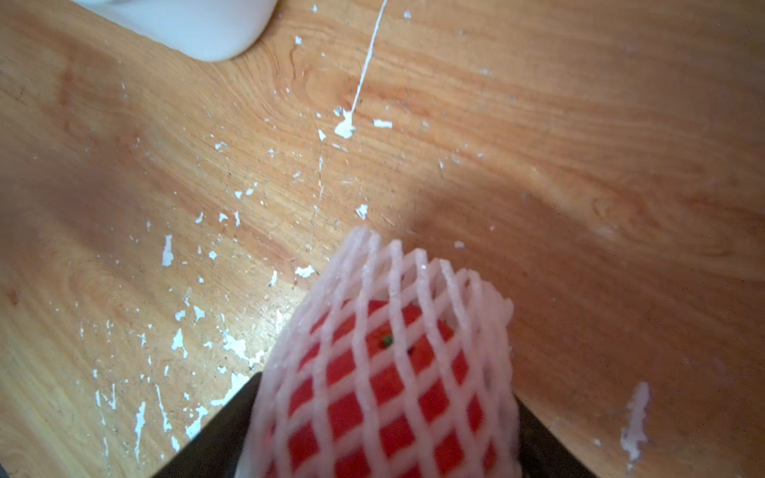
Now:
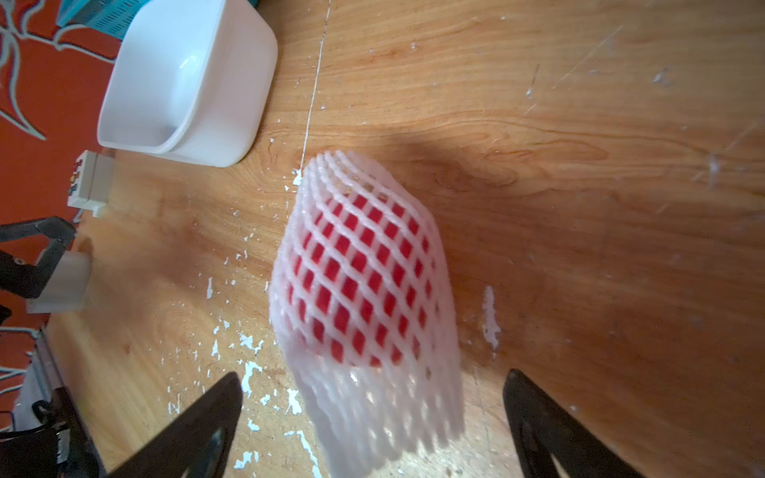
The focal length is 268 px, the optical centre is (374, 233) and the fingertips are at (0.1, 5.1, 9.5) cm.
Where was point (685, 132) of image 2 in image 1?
out of view
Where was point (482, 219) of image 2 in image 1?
[659, 292]
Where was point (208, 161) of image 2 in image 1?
[170, 41]
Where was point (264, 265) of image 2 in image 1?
[272, 246]
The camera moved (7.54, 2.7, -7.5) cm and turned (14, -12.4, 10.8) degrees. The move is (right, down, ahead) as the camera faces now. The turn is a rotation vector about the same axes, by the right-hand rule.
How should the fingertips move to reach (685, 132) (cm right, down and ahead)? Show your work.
Match in image 1: out of view, so can't triangulate
Estimated depth: about 11.3 cm
Right of the camera: about 13.2 cm
Down from the camera: about -3.9 cm
From the fingertips = (right, down, depth) - fingertips = (13.2, -3.9, 11.3) - (0.1, 5.1, 9.5) = (13.1, -9.0, 1.8) cm
Between the fingers? no
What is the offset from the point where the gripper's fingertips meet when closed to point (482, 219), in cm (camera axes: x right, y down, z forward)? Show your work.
Match in image 1: (659, 292)
Lens distortion: small
Corrected for the turn = (659, 292) rotated by (-14, 12.4, -10.8) degrees = (875, 313)
Disparity in x = 875 - 482 = 393 px
Pixels from centre = 875 - 374 = 501 px
Depth = (focal length * move right - pixels from centre * move ahead) / disparity = (268 * 7.54 - 501 * (-7.5)) / 393 = (2020.72 - (-3757.5)) / 393 = 5778.22 / 393 = 14.7 cm
Right of the camera = (x - centre x) * depth / focal length = (482 - 374) * 14.7 / 268 = 5.9 cm
Down from the camera = (y - centre y) * depth / focal length = (219 - 233) * 14.7 / 268 = -0.8 cm
From the fingertips = (right, down, depth) - fingertips = (5.9, -0.8, 14.7) - (0.1, 5.1, 9.5) = (5.8, -5.9, 5.2) cm
Between the fingers? no
